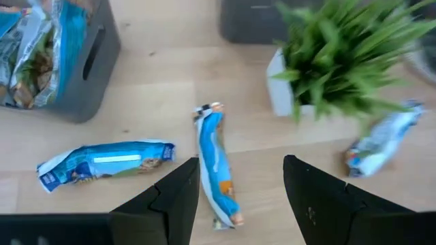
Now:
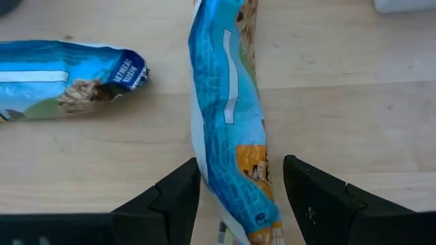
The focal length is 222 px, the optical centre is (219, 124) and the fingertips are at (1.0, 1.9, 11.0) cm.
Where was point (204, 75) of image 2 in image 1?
[206, 152]
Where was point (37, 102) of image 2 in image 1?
[124, 169]
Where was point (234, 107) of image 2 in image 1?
[217, 164]
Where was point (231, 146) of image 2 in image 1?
[218, 182]
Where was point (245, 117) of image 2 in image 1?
[222, 168]
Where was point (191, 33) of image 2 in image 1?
[200, 135]
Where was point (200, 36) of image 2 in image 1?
[203, 136]
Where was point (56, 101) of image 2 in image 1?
[136, 168]
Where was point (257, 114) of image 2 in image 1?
[226, 166]
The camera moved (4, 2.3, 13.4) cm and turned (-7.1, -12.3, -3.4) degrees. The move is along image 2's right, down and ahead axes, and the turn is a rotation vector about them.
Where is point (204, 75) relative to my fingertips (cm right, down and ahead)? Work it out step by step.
In image 1: (206, 152)
Lens distortion: small
Corrected for the turn = (206, 152) rotated by (7.1, 12.3, 3.4) degrees = (253, 125)
Parallax in y = 125 - 75 = 50 px
Pixels from centre = 125 - 124 = 1 px
Depth = (focal length × move down - pixels from centre × move ahead) / parallax = (222 × 2.3 - 1 × 13.4) / 50 = (510.6 - 13.4) / 50 = 497.2 / 50 = 9.9 cm
Right of the camera = (x - centre x) × depth / focal length = (204 - 219) × 9.9 / 222 = -0.7 cm
Down from the camera = (y - centre y) × depth / focal length = (75 - 124) × 9.9 / 222 = -2.2 cm
Offset = (right, down, depth) - fingertips = (-0.7, -2.2, 9.9) - (1.0, 1.9, 11.0) = (-1.7, -4.1, -1.1) cm
Is that point where the fingertips would close? no
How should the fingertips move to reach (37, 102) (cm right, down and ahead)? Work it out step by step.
In image 1: (124, 169)
Lens distortion: small
Corrected for the turn = (124, 169) rotated by (7.1, 12.3, 3.4) degrees = (176, 135)
Parallax in x = 176 - 37 = 139 px
Pixels from centre = 176 - 219 = -43 px
Depth = (focal length × move right - pixels from centre × move ahead) / parallax = (222 × 4 - (-43) × 13.4) / 139 = (888 - (-576.2)) / 139 = 1464.2 / 139 = 10.5 cm
Right of the camera ≈ -8.8 cm
Down from the camera ≈ -1.1 cm
Offset = (right, down, depth) - fingertips = (-8.8, -1.1, 10.5) - (1.0, 1.9, 11.0) = (-9.8, -3.0, -0.5) cm
Is that point where the fingertips would close? no
